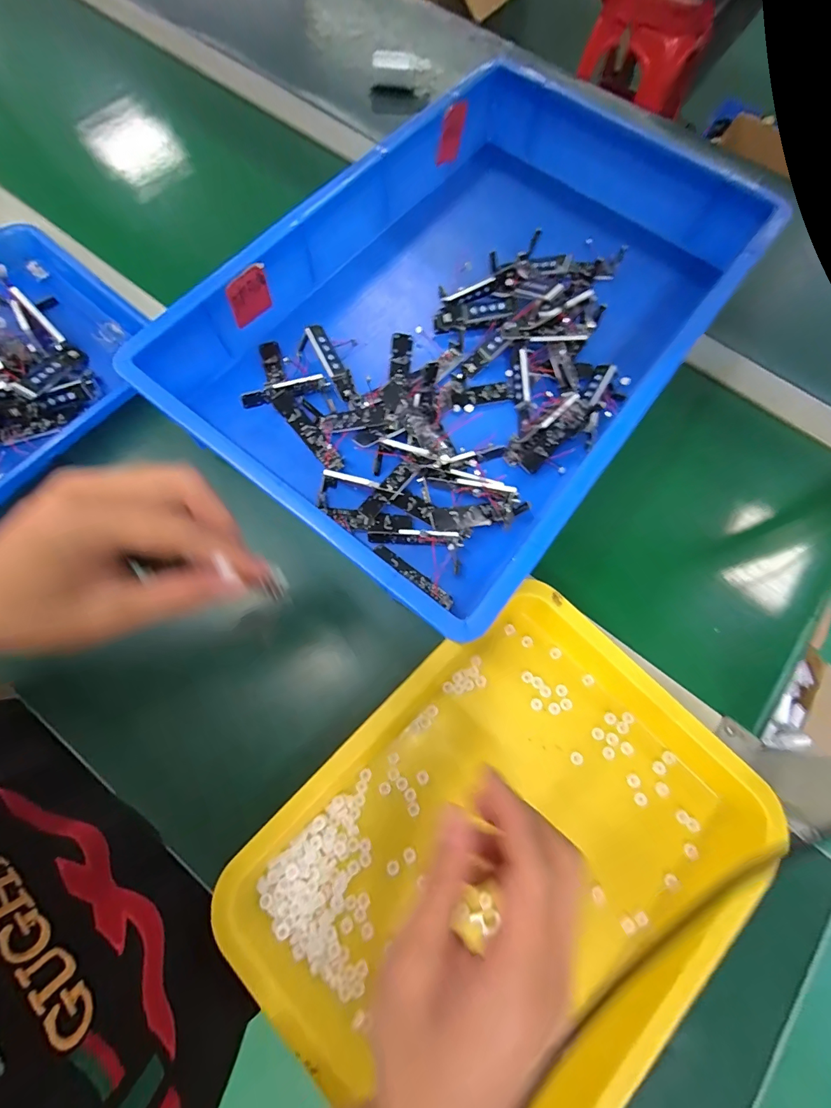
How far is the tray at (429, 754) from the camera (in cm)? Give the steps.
Edges: (698, 720), (329, 1103)
Real size ~ 37.1 cm
Apparent size = sqrt((698 - 329)**2 + (1103 - 720)**2) = 532 px
Focal length ~ 420 px
Depth = focal length * real size / apparent size = 420 * 37.1 / 532 = 29.3 cm
